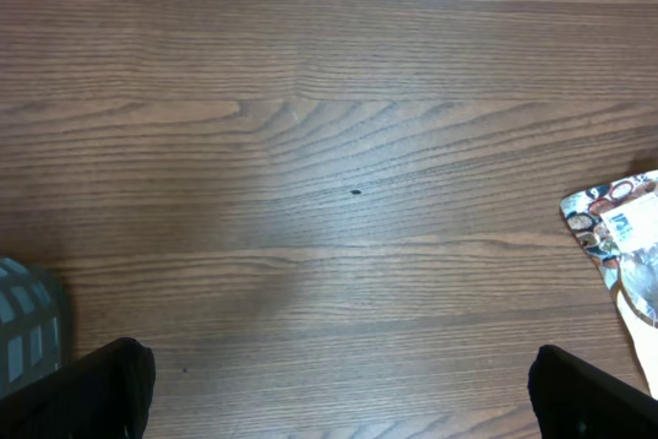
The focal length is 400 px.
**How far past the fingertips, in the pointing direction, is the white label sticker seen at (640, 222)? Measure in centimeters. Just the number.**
24.5

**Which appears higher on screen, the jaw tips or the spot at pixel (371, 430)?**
the jaw tips

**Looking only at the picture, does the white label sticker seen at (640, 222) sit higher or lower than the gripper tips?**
higher

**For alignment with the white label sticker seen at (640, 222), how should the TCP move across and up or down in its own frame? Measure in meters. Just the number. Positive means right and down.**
[0.268, 0.083]

